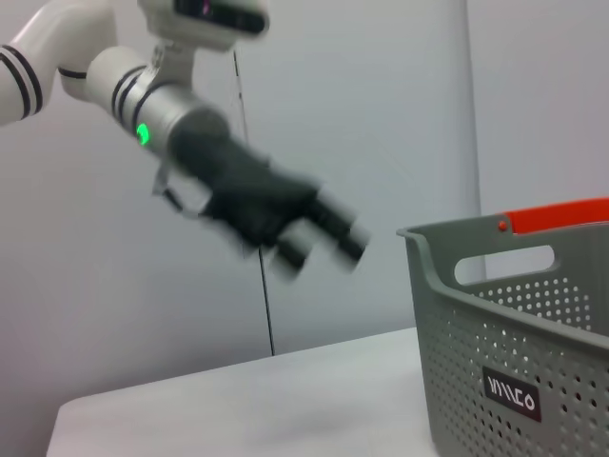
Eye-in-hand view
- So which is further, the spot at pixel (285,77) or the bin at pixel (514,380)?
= spot at pixel (285,77)
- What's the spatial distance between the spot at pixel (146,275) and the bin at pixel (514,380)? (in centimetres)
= 57.9
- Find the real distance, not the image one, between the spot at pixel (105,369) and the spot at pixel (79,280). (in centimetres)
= 13.2
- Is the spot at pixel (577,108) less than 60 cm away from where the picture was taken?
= no
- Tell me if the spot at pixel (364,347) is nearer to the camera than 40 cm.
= no
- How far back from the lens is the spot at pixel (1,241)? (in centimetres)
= 76.8
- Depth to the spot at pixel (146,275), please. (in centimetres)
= 82.0
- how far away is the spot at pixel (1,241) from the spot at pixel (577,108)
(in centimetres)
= 75.3
